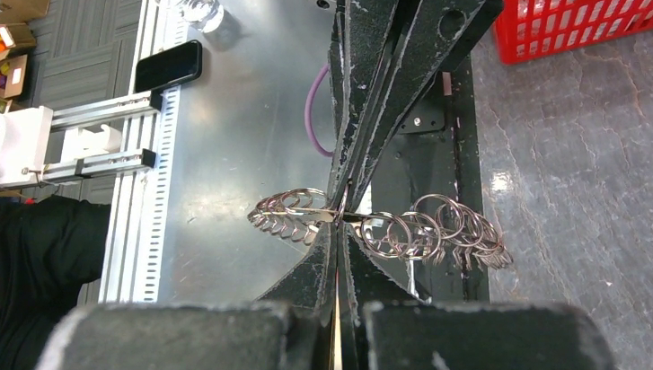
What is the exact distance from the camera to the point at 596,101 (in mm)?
451

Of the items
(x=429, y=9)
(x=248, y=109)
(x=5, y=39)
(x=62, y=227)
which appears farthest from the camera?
(x=5, y=39)

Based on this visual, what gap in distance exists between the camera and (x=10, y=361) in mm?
751

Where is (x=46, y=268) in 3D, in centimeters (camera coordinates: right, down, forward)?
(-56.1, 16.9, 79.3)

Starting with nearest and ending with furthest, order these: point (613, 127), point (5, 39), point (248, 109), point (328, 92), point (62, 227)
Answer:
point (613, 127) → point (328, 92) → point (248, 109) → point (62, 227) → point (5, 39)

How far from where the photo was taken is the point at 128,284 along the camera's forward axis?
0.649m

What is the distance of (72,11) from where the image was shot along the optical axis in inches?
91.23

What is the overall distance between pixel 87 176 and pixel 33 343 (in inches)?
13.74

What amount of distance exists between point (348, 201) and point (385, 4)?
0.073 metres

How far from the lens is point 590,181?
1.428 feet

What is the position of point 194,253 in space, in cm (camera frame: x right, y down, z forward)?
(-20.6, 10.8, 61.5)

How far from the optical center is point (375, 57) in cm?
12.6

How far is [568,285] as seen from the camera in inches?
16.58

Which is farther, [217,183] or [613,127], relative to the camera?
[217,183]

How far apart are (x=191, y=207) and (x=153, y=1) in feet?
1.497

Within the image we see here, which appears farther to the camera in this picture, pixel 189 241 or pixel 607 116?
pixel 189 241

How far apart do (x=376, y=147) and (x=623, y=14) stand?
432mm

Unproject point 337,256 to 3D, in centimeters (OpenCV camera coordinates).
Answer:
(0.3, 2.0, 11.0)

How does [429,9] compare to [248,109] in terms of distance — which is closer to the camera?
[429,9]

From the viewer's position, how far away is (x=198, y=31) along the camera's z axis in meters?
0.723

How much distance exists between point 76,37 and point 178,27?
1.952 meters

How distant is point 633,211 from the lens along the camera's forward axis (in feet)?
1.355

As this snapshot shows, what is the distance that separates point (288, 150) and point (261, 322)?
0.568 meters
